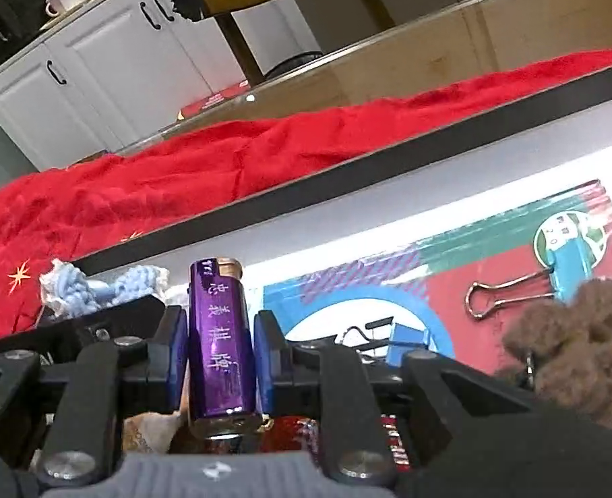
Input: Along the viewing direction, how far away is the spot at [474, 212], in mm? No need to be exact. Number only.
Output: 207
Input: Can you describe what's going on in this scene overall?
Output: A black two-jawed gripper is positioned around a purple lighter with pale lettering. Around it are a packet with a binder clip on it, a fuzzy brown item and a pale blue and white knotted item, with red fabric lying behind a dark-rimmed white tray. White cabinets with dark handles are visible in the background.
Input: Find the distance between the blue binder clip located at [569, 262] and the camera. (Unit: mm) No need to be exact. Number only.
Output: 166
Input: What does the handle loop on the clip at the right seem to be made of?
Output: It looks like shiny metal wire.
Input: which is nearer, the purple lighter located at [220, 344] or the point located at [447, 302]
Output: purple lighter
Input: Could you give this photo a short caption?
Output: A gripper's jaws close in on a shiny purple lighter above a tray of small odds and ends.
